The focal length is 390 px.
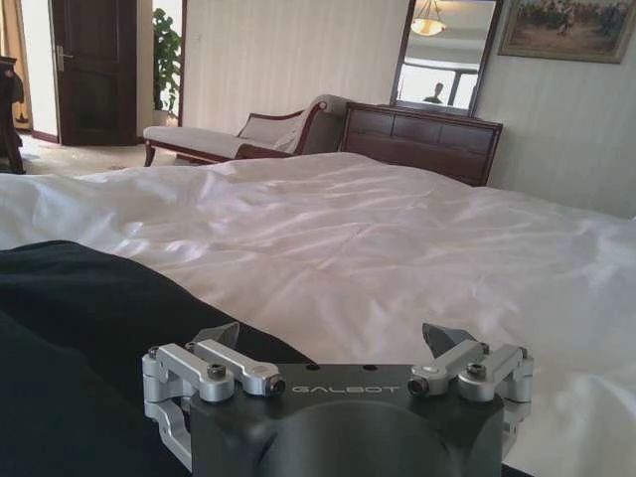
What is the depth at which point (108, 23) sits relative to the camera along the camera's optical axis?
13.473 feet

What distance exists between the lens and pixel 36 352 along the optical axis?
0.246 metres

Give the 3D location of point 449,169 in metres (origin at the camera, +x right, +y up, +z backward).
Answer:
(0.997, 0.532, -2.843)

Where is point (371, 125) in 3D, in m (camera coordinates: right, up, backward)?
(0.443, 0.898, -2.997)

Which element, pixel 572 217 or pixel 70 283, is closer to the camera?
pixel 70 283

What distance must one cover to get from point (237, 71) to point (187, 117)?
799mm

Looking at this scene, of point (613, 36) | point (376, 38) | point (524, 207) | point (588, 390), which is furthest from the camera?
point (376, 38)

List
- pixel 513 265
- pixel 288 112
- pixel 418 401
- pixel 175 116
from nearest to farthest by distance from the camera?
pixel 418 401 < pixel 513 265 < pixel 288 112 < pixel 175 116

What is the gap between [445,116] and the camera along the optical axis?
2.775m

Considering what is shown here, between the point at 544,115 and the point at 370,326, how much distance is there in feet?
10.620

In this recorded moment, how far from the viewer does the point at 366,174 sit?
120.8 cm

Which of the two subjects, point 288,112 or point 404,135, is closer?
point 404,135

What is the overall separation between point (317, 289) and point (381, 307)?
6.8cm

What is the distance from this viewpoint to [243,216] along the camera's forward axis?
0.651 metres

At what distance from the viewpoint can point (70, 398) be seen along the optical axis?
22.4 cm

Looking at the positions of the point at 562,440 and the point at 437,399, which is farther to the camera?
the point at 562,440

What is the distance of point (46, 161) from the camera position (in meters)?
3.392

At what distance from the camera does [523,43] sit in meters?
2.854

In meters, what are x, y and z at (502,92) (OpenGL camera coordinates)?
(1.467, 1.160, -2.997)

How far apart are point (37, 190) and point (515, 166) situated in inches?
129.85

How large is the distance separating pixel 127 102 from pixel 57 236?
4.791 m

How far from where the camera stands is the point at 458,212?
0.888 metres

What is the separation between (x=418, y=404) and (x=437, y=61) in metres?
3.476
